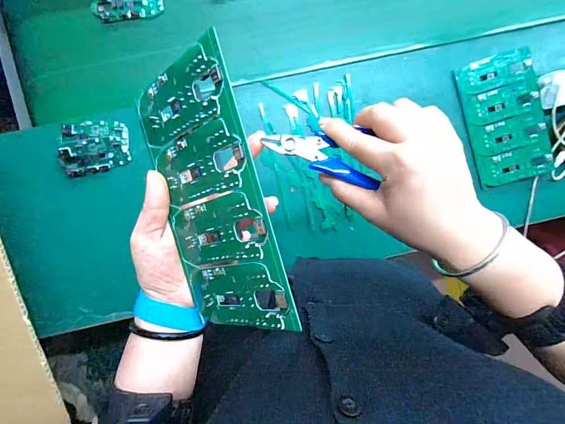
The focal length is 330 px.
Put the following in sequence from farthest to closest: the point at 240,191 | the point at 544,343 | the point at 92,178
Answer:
the point at 92,178 > the point at 544,343 > the point at 240,191

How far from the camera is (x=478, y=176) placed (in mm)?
515

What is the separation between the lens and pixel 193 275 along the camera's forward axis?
266 millimetres

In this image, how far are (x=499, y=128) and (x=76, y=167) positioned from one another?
24.37 inches

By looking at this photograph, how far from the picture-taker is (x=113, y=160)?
0.47 meters

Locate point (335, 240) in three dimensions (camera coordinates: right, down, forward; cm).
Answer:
(8.1, 4.3, 49.9)

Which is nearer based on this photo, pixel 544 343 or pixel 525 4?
pixel 544 343

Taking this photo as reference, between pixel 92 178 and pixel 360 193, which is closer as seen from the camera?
pixel 360 193

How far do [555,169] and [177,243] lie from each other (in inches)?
22.32

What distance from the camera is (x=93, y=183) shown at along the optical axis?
474 mm

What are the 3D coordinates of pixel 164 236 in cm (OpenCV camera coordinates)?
(-9.4, 2.0, 26.1)

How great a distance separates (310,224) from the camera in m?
0.51

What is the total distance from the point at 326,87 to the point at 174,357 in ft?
1.32

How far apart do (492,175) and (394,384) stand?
38.4 cm

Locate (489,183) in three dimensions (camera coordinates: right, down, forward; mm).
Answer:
(324, -44, 513)

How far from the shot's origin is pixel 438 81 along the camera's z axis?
0.49 m

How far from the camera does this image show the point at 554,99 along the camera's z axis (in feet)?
1.53

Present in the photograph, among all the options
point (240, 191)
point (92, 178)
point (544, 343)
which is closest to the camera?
point (240, 191)

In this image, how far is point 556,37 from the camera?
498mm

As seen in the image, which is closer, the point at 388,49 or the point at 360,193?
the point at 360,193

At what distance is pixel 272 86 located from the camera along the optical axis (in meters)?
0.48

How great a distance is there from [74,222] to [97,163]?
0.318ft

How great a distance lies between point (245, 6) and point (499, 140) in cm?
43.0
